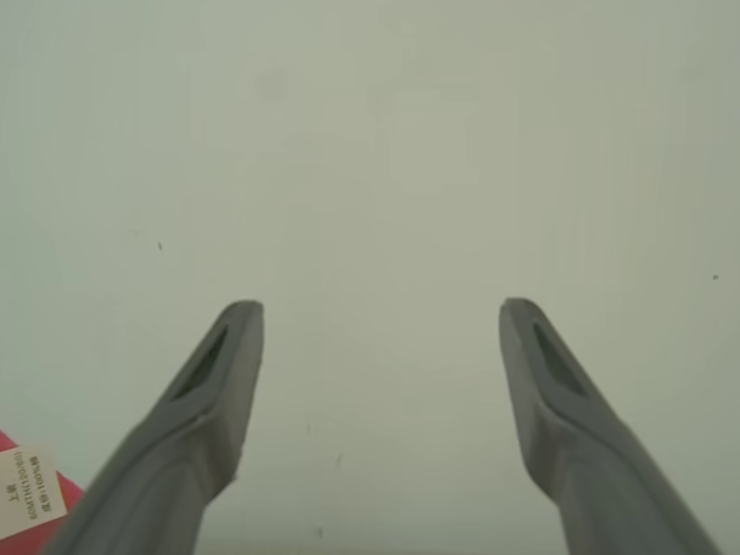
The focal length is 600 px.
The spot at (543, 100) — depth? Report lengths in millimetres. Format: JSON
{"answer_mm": 547}
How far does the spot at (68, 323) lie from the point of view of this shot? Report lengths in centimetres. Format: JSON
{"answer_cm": 68.2}
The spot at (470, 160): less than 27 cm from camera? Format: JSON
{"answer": false}
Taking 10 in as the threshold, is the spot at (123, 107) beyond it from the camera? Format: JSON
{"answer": true}
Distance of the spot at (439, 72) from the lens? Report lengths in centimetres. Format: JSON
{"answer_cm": 56.0}
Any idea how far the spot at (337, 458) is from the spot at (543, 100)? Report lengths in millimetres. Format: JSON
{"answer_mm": 421}
